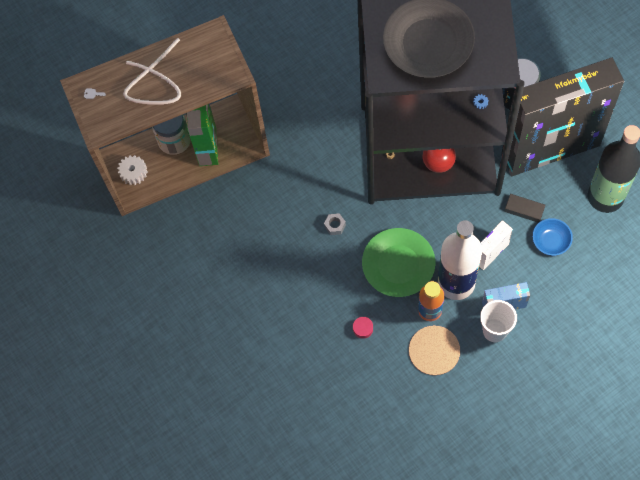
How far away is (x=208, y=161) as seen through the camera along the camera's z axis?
105.85 inches

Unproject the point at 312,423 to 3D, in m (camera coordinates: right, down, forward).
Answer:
(-0.015, 0.359, 2.510)

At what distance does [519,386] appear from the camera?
2517 mm

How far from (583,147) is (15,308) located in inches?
47.97

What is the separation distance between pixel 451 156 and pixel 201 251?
0.551 meters

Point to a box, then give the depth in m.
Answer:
[564,115], 2.474 m

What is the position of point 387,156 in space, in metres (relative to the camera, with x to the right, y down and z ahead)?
(0.141, -0.175, 2.683)

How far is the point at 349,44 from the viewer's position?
110.52 inches

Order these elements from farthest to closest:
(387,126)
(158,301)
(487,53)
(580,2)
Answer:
(580,2) → (158,301) → (387,126) → (487,53)

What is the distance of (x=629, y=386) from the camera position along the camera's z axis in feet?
8.226

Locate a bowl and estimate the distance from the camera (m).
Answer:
(552,236), 2.622 m

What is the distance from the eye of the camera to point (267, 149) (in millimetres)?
2691

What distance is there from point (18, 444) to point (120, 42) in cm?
90.9

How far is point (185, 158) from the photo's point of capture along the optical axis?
2717mm

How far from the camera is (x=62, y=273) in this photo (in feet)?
8.685

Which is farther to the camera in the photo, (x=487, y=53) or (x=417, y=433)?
(x=417, y=433)

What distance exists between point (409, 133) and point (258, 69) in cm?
49.2

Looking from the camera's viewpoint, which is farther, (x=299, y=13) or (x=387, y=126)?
(x=299, y=13)

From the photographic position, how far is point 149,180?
106.42 inches
